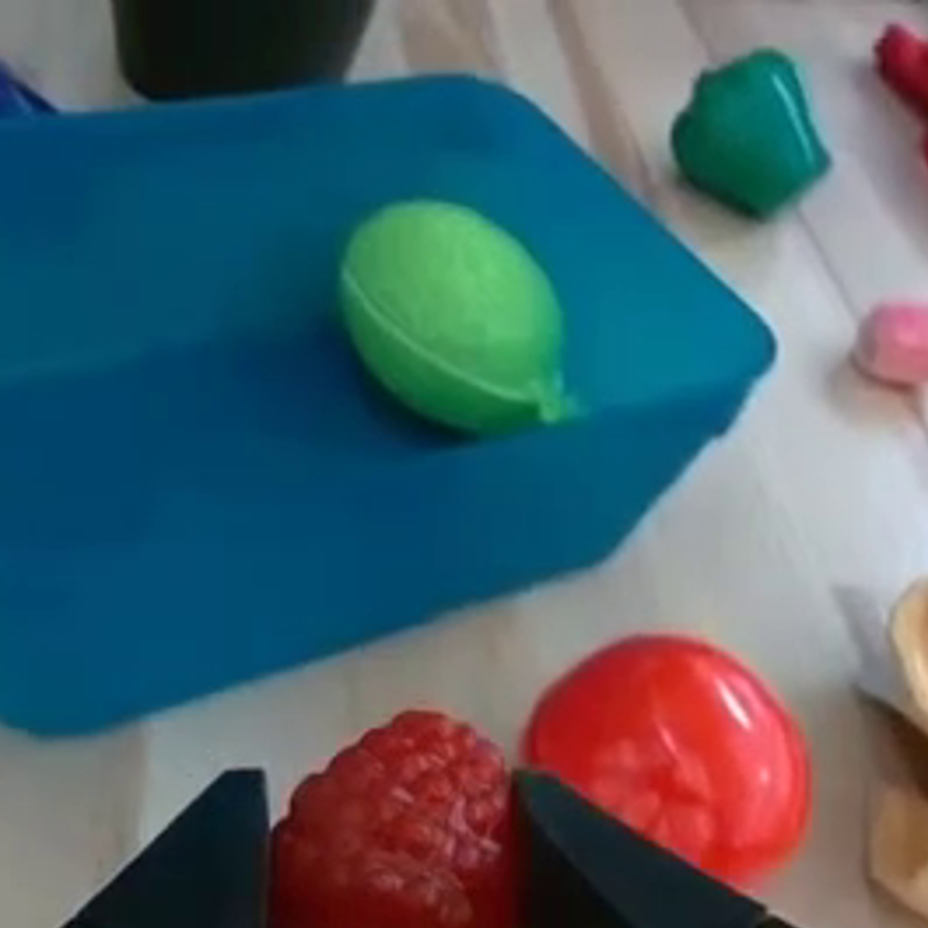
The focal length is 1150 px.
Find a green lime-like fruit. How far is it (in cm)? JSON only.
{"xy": [453, 313], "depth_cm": 27.7}
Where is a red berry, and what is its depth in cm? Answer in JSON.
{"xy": [390, 852], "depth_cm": 9.6}
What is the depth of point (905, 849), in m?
0.240
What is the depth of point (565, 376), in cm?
29.6
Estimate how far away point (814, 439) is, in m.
0.337
